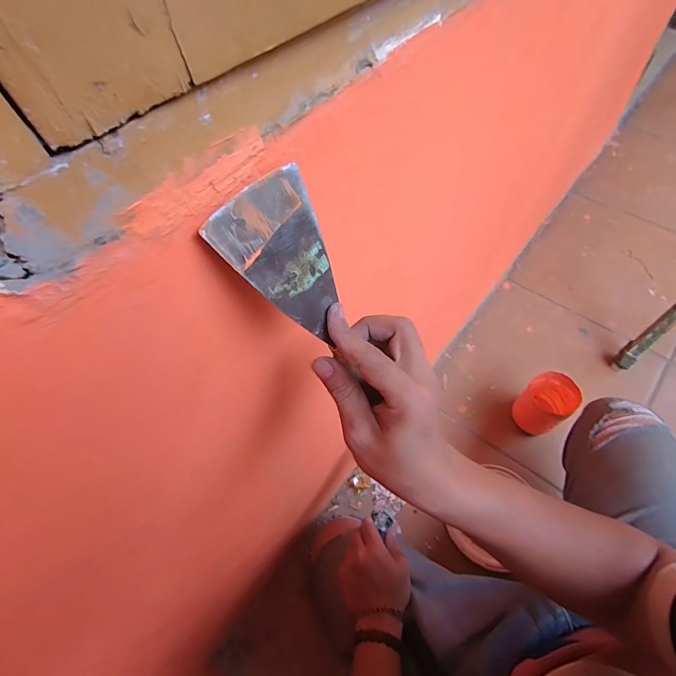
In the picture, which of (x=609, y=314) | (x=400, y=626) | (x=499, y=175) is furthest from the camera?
(x=499, y=175)

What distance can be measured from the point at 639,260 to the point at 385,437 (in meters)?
1.097

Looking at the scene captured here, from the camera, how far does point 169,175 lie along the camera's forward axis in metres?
0.179

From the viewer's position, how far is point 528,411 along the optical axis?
75.6 cm

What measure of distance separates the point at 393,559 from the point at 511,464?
384 mm

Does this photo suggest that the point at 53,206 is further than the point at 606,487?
No

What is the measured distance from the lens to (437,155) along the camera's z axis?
1029 mm

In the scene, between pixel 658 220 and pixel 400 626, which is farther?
pixel 658 220

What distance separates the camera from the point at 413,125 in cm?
100.5

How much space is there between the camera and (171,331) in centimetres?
22.8

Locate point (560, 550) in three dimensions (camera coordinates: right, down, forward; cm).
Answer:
(16.4, 15.7, 28.7)

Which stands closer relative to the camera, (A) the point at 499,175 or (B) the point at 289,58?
(B) the point at 289,58

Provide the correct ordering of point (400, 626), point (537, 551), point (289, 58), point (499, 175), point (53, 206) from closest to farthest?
point (53, 206), point (289, 58), point (537, 551), point (400, 626), point (499, 175)

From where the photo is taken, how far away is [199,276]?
22.0 centimetres

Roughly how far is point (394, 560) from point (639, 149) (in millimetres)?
1447

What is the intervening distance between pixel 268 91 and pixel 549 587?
38.2cm

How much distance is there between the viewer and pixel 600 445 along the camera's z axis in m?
0.551

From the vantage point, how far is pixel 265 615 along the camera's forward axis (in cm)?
67.4

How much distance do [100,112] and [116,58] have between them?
0.019m

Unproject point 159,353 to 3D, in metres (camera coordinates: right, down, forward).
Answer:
(-0.109, 0.010, 0.238)

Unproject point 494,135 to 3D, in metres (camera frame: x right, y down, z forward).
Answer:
(0.409, -0.528, 1.018)

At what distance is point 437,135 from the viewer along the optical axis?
1018 millimetres

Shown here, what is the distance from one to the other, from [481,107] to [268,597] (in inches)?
47.01
